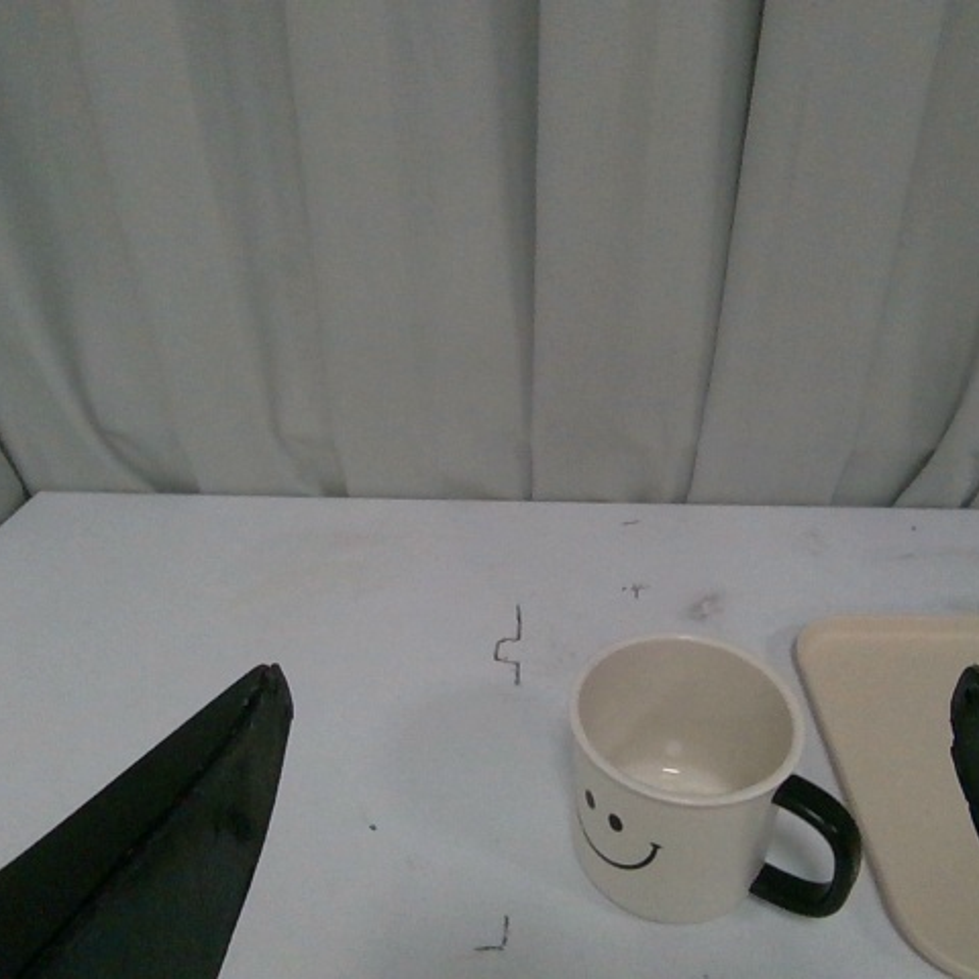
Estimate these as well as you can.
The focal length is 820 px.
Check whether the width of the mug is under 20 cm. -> Yes
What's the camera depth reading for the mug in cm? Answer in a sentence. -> Looking through the camera, the mug is about 39.6 cm away.
